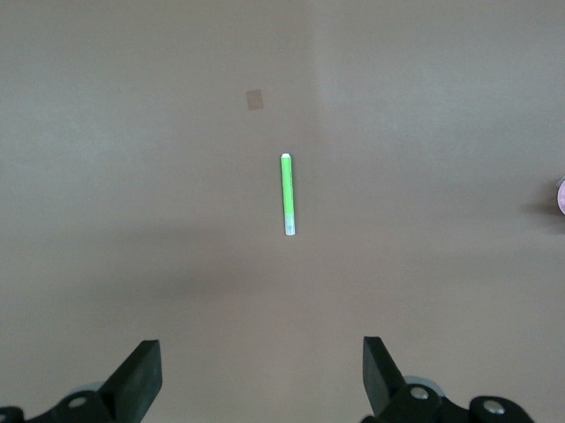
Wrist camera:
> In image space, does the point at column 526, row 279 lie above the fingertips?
Yes.
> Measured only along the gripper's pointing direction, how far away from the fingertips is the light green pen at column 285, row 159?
About 0.394 metres.
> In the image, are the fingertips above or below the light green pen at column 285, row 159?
Below.
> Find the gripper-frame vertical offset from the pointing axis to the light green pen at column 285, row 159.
Up 0.118 metres.
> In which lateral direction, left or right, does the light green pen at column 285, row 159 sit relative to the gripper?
Right.
